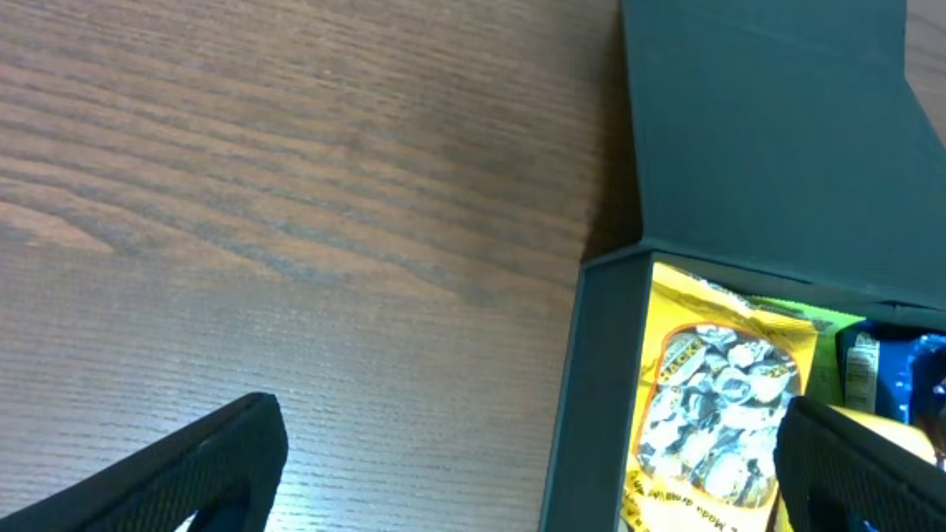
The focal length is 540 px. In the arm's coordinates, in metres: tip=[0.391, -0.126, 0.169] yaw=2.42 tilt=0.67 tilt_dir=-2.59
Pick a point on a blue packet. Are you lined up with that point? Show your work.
Blue packet: at (880, 355)
Spot straight below the gripper: (439, 363)
Gap right in the picture ≈ 0.221 m
Gap up in the picture ≈ 0.006 m
Picture right, in the arm's axes = (cos(yaw), sin(yaw)) = (cos(2.42), sin(2.42)) = (-0.751, 0.661)
Picture up, in the arm's axes = (-sin(yaw), cos(yaw)) = (-0.661, -0.751)
Move = gap right * picture right + gap up * picture up = 0.221 * (-0.751, 0.661) + 0.006 * (-0.661, -0.751) = (-0.170, 0.142) m
Goal = tip + move = (0.391, -0.126) + (-0.170, 0.142) = (0.221, 0.016) m
Distance to move = sqrt((-0.170)^2 + 0.142^2) = 0.222 m
Lined up (within 0.02 m)? 0.222 >= 0.02, so no
